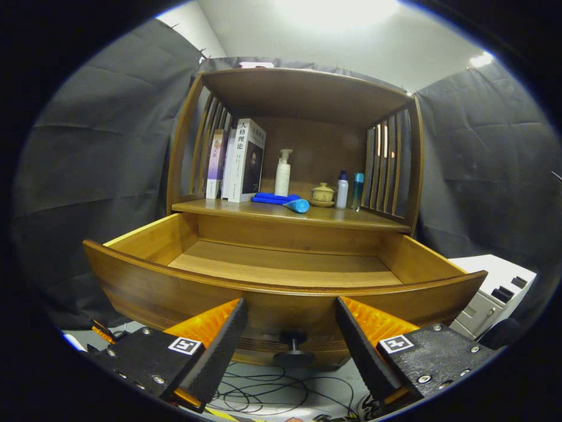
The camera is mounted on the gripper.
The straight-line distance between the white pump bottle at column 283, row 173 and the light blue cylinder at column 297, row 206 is 20.8 cm.
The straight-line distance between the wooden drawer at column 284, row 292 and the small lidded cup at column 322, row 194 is 45.4 cm.
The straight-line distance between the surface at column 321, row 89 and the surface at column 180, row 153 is 37.8 cm.
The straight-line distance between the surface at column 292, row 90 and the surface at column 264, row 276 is 51.2 cm.
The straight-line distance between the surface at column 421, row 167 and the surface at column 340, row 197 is 27.3 cm.
